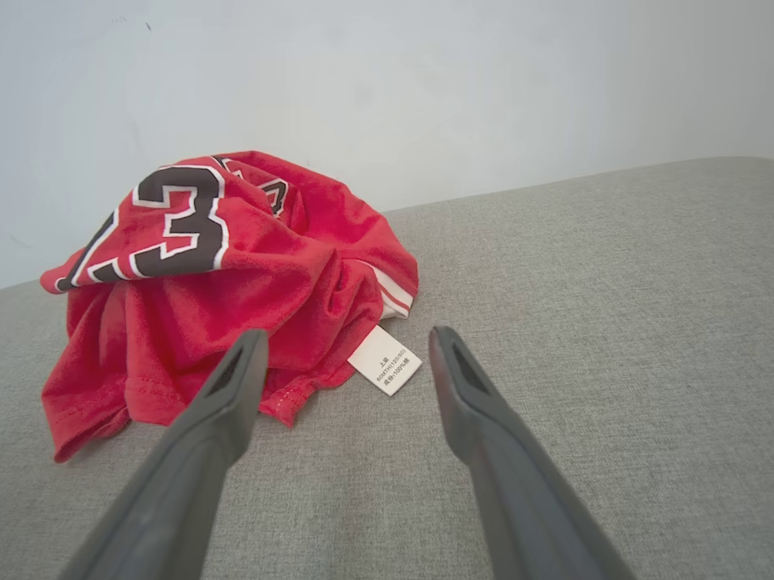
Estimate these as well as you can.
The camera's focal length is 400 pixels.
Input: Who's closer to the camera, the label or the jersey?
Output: the jersey
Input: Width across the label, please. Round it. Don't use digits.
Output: three centimetres
